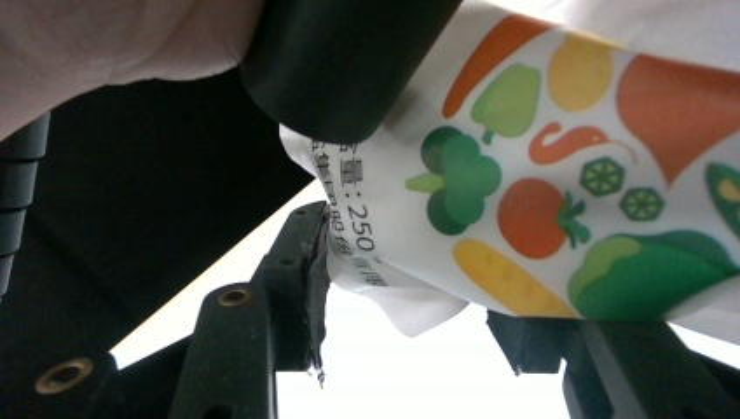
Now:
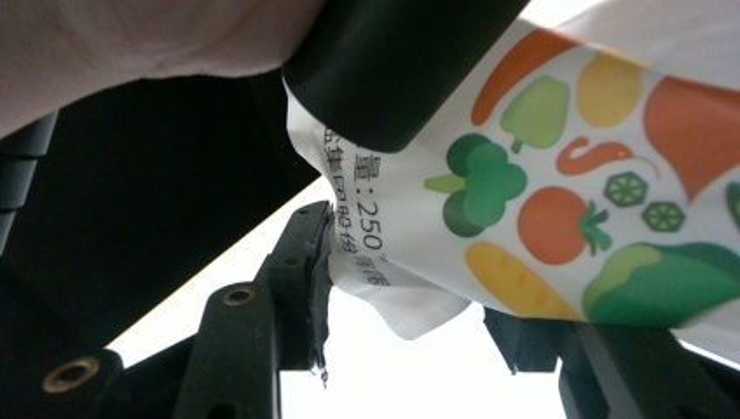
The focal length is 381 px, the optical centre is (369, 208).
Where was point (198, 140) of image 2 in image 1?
[226, 117]
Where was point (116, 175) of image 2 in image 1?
[151, 154]
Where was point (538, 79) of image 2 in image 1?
moved
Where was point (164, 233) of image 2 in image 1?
[199, 208]
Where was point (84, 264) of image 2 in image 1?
[128, 239]
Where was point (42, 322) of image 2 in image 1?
[96, 292]
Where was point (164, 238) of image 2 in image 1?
[199, 213]
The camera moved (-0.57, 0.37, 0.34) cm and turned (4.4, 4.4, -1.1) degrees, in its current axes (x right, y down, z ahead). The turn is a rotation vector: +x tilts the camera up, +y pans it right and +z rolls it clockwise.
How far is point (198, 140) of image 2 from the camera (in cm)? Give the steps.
Same point in image 1: (226, 117)
Lens distortion: small
Without the rotation = (226, 117) rotated by (-4.4, -4.4, 1.1) degrees = (196, 142)
Parallax in x = 196 − 198 = -2 px, too small to triangulate
Estimated depth ≈ 98.1 cm
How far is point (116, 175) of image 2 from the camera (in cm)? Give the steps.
Same point in image 1: (151, 154)
Lens distortion: small
Without the rotation = (151, 154) rotated by (-4.4, -4.4, 1.1) degrees = (113, 177)
Parallax in x = 113 − 116 = -3 px, too small to triangulate
Estimated depth ≈ 83.8 cm
